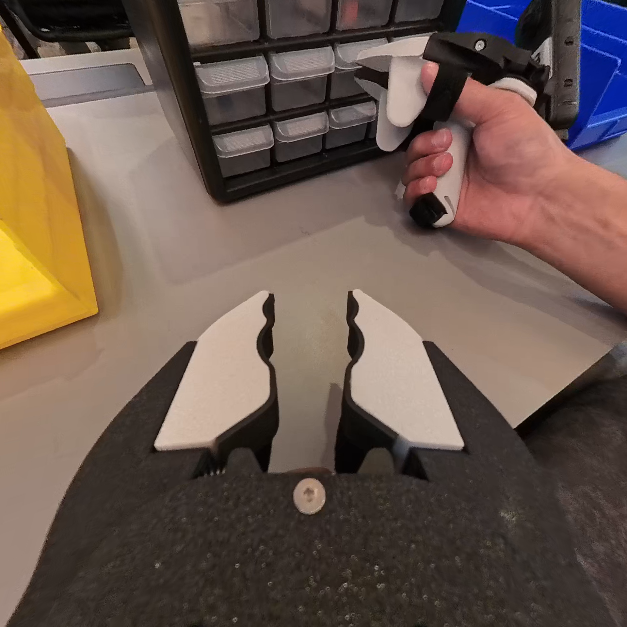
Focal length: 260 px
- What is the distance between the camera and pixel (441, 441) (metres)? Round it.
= 0.06
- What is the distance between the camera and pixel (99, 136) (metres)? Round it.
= 0.32
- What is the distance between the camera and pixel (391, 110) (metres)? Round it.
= 0.21
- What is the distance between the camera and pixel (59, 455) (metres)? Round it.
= 0.15
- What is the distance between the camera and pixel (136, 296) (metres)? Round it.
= 0.21
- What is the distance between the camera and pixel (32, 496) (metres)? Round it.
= 0.14
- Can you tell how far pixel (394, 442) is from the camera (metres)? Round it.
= 0.06
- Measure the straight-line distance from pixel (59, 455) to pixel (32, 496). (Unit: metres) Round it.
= 0.02
